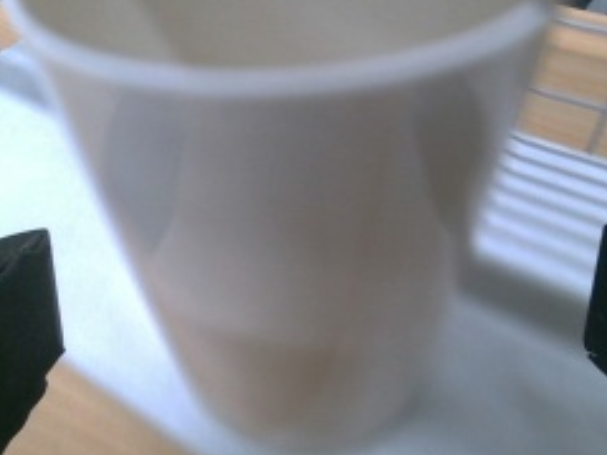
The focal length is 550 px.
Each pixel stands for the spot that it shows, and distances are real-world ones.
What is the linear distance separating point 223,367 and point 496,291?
0.09 meters

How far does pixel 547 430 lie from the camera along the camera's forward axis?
0.13m

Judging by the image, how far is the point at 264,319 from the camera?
0.09 m

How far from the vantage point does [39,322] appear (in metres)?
0.08

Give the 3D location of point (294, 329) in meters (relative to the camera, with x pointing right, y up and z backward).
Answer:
(-0.002, -0.016, -0.090)

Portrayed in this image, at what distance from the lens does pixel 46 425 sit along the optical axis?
14.9 centimetres

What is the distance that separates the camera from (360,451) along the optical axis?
12.9cm

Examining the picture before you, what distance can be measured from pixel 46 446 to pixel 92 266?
51mm

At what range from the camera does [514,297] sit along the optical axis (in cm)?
15.7

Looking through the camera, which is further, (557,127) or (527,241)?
(557,127)

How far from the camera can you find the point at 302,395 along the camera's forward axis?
0.351 ft

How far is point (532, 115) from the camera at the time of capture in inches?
9.22

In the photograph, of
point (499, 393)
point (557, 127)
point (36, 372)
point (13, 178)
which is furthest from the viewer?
point (557, 127)

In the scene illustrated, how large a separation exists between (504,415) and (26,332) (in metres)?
0.11

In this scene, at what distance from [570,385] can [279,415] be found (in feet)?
0.24

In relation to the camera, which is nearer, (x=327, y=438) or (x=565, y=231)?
(x=327, y=438)

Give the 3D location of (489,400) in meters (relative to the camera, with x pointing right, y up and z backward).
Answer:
(0.045, -0.042, -0.137)

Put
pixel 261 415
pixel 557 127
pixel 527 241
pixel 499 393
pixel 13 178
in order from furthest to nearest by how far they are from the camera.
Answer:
pixel 557 127
pixel 13 178
pixel 527 241
pixel 499 393
pixel 261 415

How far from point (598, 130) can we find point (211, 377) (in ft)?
0.57

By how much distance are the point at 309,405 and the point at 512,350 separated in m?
0.06

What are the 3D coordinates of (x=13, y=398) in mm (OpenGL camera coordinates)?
(-38, -22, -71)

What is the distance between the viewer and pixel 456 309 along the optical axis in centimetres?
15.5

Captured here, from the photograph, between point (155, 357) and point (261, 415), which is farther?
point (155, 357)
